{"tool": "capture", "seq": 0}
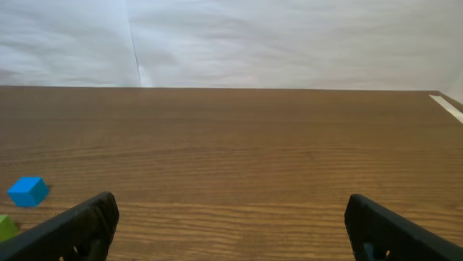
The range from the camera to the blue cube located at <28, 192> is 0.293 metres.
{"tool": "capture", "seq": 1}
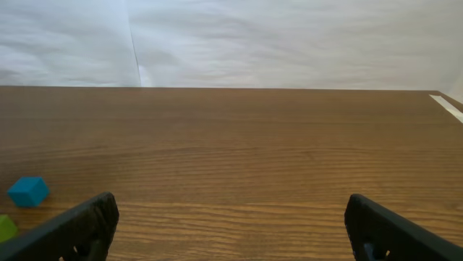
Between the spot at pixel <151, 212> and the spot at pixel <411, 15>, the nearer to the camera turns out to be the spot at pixel <151, 212>.
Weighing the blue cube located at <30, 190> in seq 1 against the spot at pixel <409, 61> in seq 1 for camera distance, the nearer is the blue cube located at <30, 190> in seq 1.
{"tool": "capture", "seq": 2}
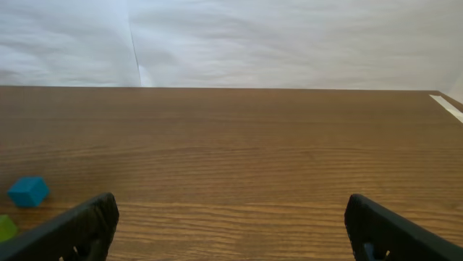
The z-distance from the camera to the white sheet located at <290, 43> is 0.571 metres.
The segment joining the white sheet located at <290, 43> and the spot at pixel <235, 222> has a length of 0.451 metres.
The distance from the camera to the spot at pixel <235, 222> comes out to 0.291 metres.
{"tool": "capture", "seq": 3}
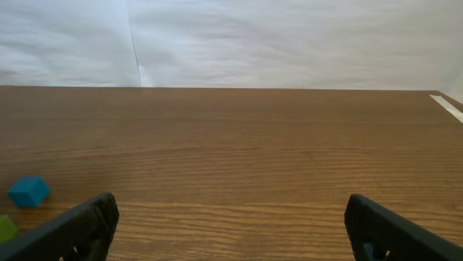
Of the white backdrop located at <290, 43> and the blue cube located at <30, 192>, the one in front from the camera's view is the blue cube.
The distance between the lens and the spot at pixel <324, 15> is 0.534 metres.
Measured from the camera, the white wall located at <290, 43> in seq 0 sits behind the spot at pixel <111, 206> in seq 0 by 0.475 metres.
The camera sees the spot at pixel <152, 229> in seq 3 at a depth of 0.282 metres.
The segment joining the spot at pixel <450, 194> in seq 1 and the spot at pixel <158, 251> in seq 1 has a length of 0.397 metres.
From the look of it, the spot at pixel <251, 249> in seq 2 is 0.261 metres from the camera.
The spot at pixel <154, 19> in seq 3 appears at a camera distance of 0.543 metres.
